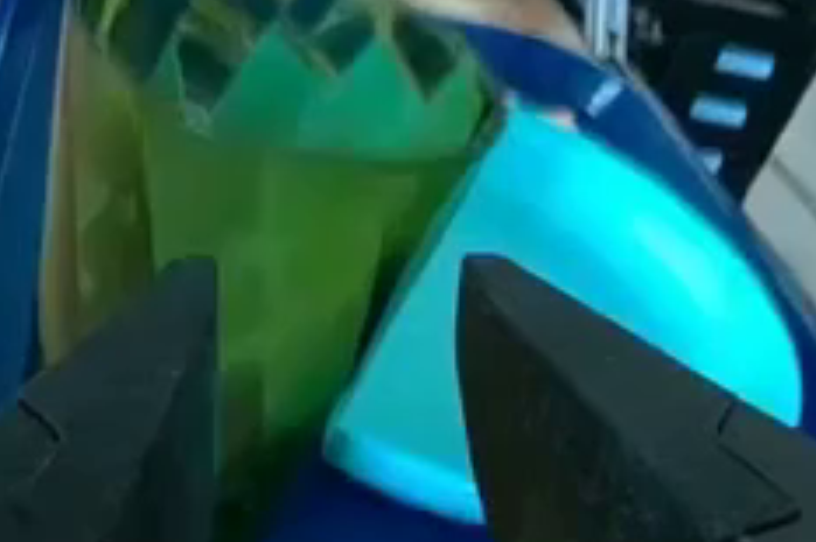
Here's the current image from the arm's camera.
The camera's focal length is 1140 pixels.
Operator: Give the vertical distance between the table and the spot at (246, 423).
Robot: The spot at (246, 423) is 3.6 inches above the table.
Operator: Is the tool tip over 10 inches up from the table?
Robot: No.
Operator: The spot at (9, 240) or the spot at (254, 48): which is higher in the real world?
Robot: The one that's higher is the spot at (254, 48).
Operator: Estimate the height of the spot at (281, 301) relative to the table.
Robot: Measured up from the table, the spot at (281, 301) is at 5.0 inches.
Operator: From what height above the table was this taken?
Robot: The lens's height over the table is 10.2 inches.
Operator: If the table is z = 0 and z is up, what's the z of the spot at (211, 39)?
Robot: The spot at (211, 39) is 6.2 inches above the table.
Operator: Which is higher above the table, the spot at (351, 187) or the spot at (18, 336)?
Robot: Of the spot at (351, 187) and the spot at (18, 336), the spot at (351, 187) is higher.
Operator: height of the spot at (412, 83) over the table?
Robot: The spot at (412, 83) is 6.3 inches above the table.
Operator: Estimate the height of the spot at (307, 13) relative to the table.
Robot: Relative to the table, the height of the spot at (307, 13) is 6.5 inches.
